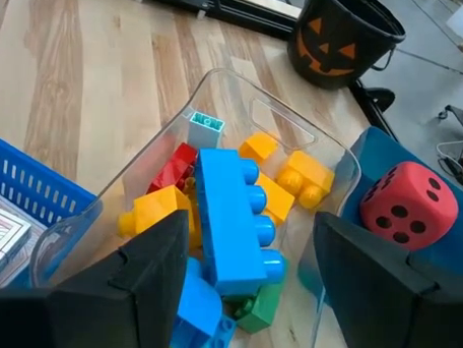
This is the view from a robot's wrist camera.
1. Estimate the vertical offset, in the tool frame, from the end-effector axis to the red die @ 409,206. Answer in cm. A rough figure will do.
down 12 centimetres
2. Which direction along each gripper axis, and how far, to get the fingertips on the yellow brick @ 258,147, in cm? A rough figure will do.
right 3 centimetres, down 6 centimetres, forward 28 centimetres
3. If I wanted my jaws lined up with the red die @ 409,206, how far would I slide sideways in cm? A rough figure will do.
right 20 centimetres
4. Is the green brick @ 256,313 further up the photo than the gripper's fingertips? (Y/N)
N
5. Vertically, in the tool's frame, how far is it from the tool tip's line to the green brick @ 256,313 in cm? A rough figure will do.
down 14 centimetres
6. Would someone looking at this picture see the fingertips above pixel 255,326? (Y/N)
Y
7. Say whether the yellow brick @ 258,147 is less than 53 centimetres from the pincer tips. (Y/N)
Y
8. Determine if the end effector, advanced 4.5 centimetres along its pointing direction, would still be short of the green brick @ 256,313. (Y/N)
Y
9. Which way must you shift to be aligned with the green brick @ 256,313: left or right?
right
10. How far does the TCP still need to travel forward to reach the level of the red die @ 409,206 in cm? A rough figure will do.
~24 centimetres
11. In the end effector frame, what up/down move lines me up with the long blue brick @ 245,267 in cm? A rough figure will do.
down 10 centimetres
